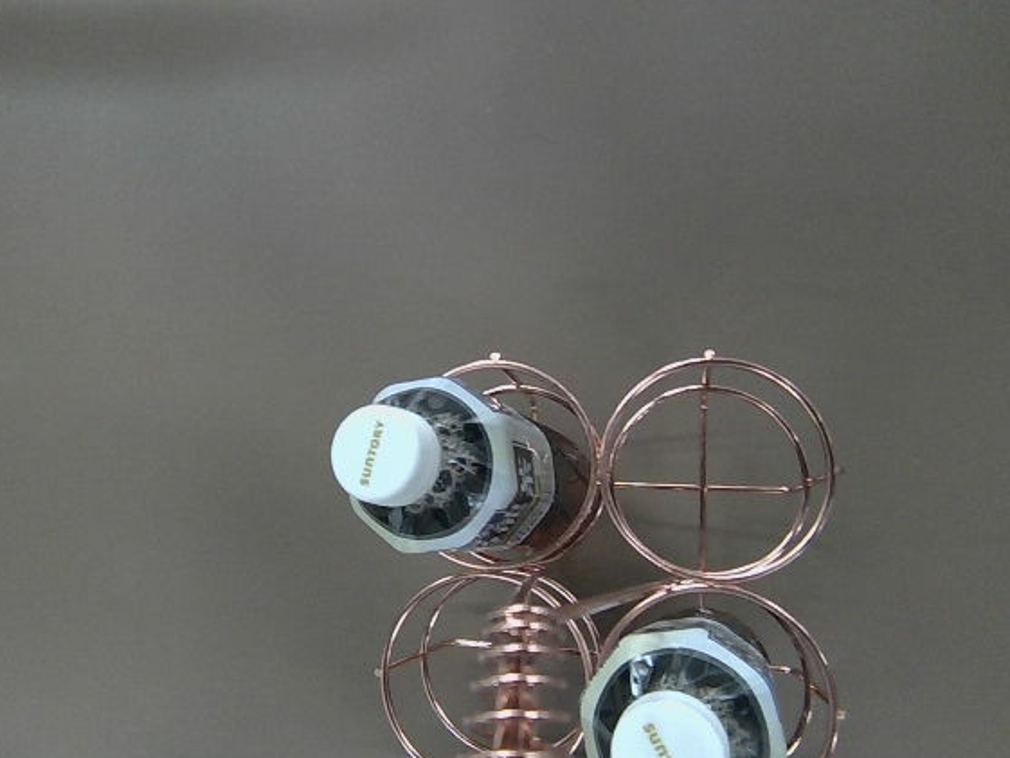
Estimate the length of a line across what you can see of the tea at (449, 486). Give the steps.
True size ≈ 6.5 cm
Opposite edges: (417, 551), (493, 400)
Apparent size = sqrt((493 - 417)^2 + (551 - 400)^2) = 169 px
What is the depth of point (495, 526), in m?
0.331
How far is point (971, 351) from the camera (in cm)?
44.4
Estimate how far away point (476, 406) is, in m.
0.318
